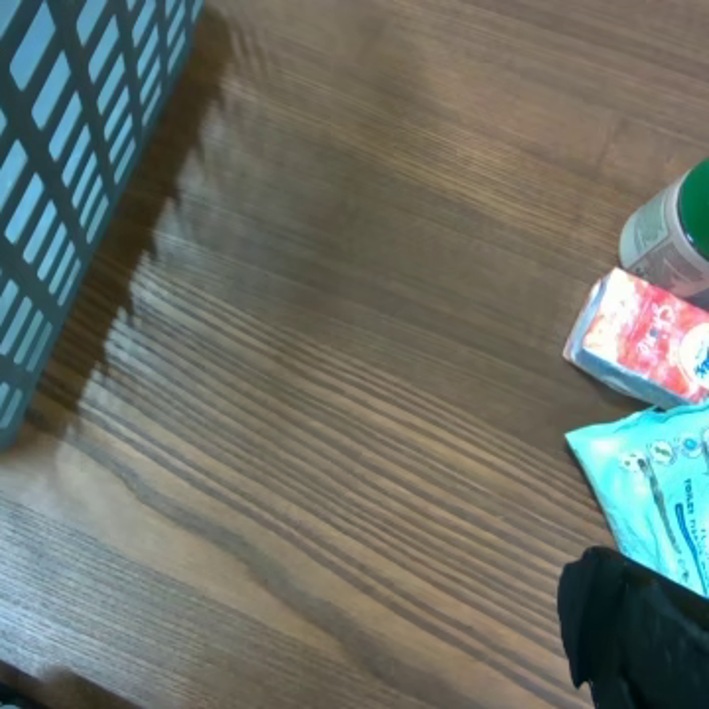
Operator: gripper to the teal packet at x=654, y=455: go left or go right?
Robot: right
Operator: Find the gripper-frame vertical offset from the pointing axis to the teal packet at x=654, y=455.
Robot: 0.119 metres down
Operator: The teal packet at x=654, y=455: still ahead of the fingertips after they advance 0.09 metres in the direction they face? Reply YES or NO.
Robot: YES
